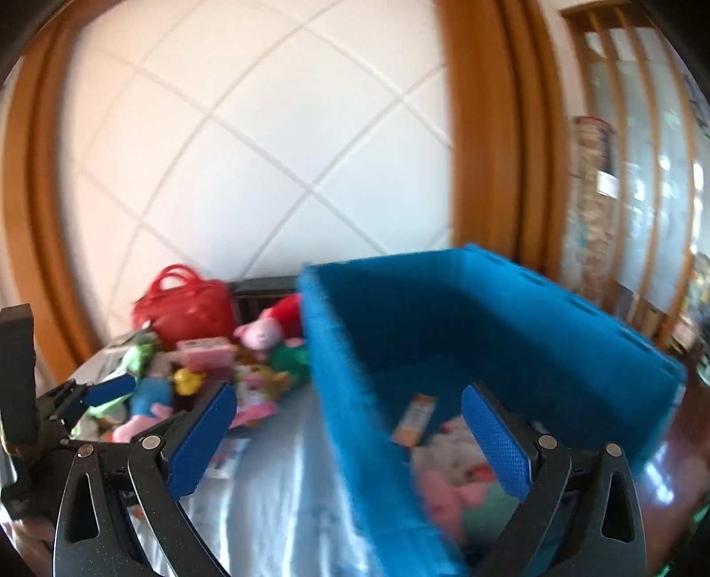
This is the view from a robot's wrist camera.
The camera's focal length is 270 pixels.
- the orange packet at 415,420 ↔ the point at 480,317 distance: 265 mm
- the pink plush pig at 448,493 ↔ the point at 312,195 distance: 775 mm
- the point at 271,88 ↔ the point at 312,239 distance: 501 mm
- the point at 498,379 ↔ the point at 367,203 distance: 604 mm
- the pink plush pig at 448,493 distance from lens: 260 mm
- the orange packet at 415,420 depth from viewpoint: 476 mm
